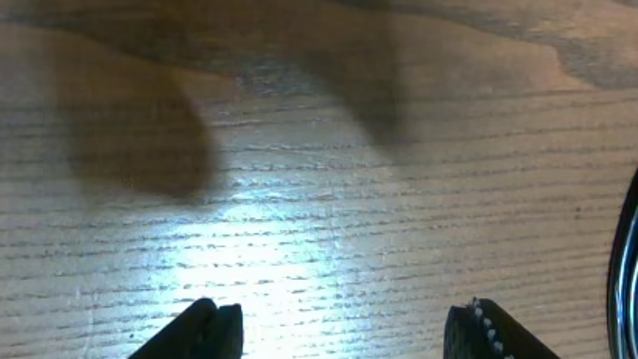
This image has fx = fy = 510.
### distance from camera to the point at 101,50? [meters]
Close to 0.10 m.

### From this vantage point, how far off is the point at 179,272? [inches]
Around 5 in.

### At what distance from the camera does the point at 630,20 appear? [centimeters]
About 12 cm.

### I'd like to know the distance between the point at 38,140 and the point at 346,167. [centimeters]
Around 7 cm, point to point.

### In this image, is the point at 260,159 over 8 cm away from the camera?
Yes.

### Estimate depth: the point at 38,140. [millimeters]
I'd estimate 105 mm.

